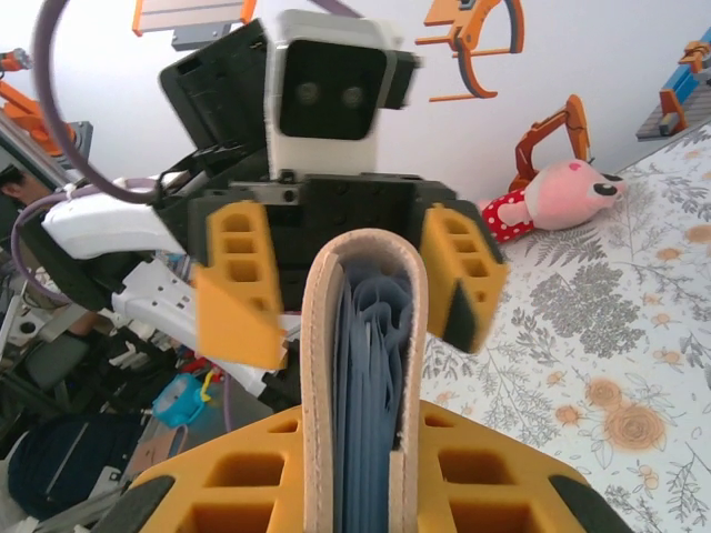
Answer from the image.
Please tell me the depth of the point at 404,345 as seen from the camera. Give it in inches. roughly 2.7 inches
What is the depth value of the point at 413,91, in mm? roughly 660 millimetres
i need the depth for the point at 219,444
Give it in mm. roughly 72 millimetres
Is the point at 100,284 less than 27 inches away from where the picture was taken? yes
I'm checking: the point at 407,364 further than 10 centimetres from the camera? no
